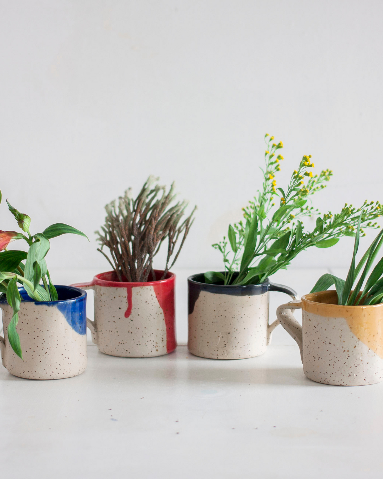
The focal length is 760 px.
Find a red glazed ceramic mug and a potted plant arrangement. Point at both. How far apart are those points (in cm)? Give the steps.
Red glazed ceramic mug: at (132, 316), depth ≈ 80.9 cm
Potted plant arrangement: at (136, 275), depth ≈ 82.4 cm
Offset in the image plane ≈ 4.2 cm
Depth offset = 82.4 - 80.9 = 1.5 cm
Straight-line distance = √(offset in the image plane² + depth offset²) = √(4.2² + 1.5²) = 4.5 cm
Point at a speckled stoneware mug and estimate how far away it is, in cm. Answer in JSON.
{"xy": [229, 318], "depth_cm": 80.3}
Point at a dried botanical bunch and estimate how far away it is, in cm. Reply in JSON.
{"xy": [144, 231], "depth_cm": 82.4}
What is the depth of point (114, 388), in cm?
75.2
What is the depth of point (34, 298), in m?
0.75
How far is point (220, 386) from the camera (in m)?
0.75
